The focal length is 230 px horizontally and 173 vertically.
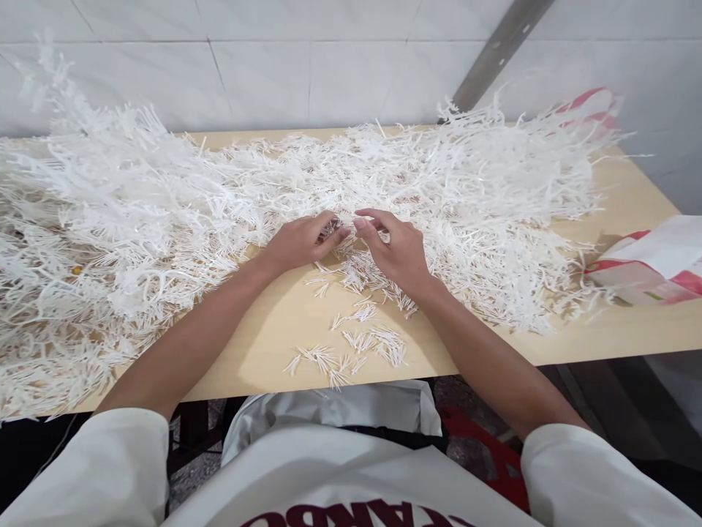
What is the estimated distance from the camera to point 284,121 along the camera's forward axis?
0.457m

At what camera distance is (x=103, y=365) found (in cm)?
24.3

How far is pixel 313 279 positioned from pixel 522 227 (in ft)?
1.192

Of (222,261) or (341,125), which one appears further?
(341,125)

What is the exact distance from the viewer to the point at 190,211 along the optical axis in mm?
233

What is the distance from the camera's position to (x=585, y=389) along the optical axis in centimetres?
124.3

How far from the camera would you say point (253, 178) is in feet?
1.047

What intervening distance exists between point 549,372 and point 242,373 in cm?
146.9

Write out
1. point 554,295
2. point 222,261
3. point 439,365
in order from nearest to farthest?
point 222,261 → point 439,365 → point 554,295

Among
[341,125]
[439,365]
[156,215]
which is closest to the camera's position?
[156,215]

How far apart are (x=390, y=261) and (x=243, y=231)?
0.217 metres

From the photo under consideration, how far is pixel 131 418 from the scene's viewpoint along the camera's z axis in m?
0.171

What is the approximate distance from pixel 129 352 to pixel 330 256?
1.042 ft

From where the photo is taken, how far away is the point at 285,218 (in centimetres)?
33.8

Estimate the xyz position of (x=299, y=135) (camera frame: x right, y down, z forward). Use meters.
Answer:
(-0.105, -0.335, 0.449)

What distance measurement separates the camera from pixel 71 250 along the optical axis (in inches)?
9.81

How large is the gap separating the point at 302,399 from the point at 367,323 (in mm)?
200

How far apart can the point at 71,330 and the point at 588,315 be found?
0.719 meters

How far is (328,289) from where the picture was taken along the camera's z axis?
33.7 centimetres

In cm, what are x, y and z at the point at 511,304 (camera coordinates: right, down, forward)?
(22.1, 7.7, 37.2)

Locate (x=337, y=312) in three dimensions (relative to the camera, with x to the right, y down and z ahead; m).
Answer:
(-0.021, 0.091, 0.325)

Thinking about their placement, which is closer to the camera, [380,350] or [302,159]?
[380,350]

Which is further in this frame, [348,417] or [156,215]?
[348,417]
